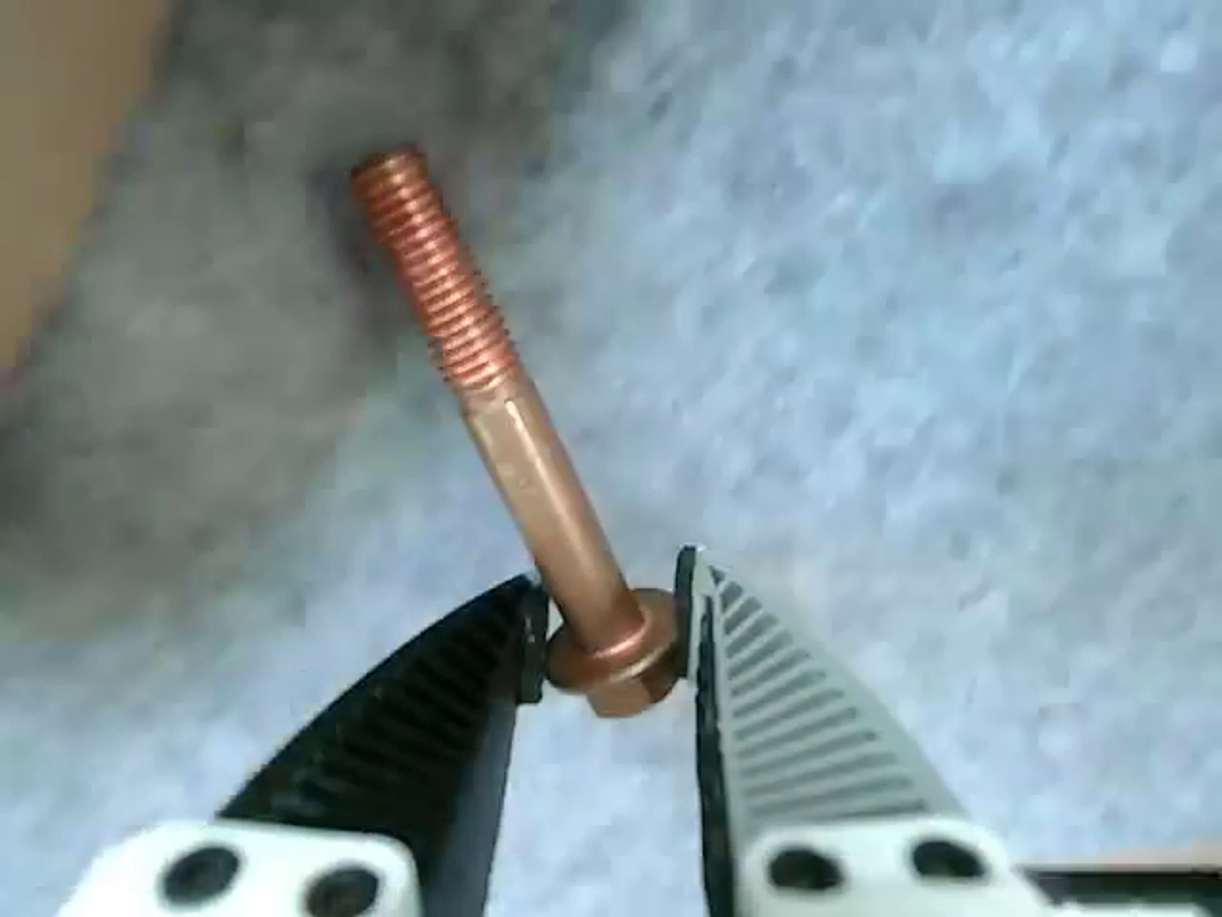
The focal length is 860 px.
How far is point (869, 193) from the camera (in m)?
0.103
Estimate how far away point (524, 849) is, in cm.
18.0
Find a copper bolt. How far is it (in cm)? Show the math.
Position in the image: (518, 430)
Edges: (411, 151), (638, 711)
Size in the image = sqrt((638 - 411)^2 + (711 - 151)^2) = 604 px
Physical size ≈ 7.5 cm
Depth = focal length * physical size / size in the image = 860 * 7.5 / 604 = 10.7 cm
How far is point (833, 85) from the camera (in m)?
0.095
